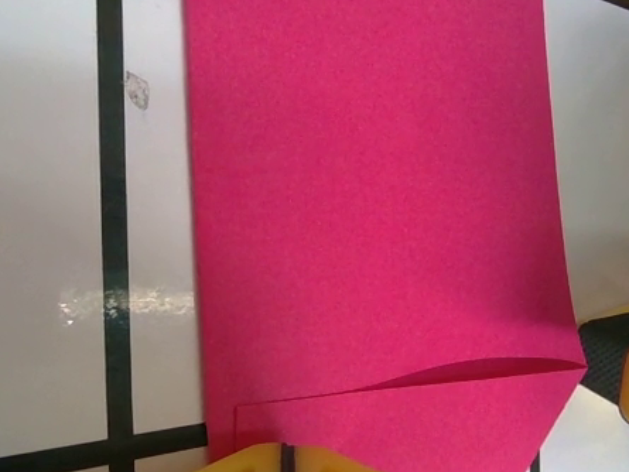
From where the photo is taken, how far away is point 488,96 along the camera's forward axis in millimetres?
133

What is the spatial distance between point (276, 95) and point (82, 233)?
42mm

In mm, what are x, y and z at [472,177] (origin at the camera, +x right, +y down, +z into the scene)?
(35, -13, 129)

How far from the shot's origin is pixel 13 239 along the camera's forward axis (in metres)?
0.08

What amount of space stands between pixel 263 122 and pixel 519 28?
77 millimetres

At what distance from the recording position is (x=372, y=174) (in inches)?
4.44

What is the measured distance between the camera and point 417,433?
4.47 inches

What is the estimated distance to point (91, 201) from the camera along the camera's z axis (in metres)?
0.08

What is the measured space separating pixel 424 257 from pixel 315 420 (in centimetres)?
4.1

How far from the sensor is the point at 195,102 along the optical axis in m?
0.09

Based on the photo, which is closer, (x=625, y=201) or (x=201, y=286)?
(x=201, y=286)

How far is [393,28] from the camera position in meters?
0.12

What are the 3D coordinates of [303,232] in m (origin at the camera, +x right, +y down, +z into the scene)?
(-0.002, -0.001, 0.103)

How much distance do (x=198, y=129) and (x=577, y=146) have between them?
106mm

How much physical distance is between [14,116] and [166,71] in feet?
0.08

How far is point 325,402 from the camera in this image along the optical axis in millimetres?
102

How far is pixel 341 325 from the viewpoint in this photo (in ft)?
0.35

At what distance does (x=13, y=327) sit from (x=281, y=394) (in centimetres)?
4.5

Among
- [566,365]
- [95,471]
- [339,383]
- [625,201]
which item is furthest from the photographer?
[625,201]

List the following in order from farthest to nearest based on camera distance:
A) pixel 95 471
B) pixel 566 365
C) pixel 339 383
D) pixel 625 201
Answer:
pixel 625 201 → pixel 566 365 → pixel 339 383 → pixel 95 471

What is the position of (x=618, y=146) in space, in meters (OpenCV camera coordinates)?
(0.085, -0.025, 0.163)

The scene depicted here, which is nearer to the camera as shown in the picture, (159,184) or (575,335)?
(159,184)

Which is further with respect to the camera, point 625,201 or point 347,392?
point 625,201
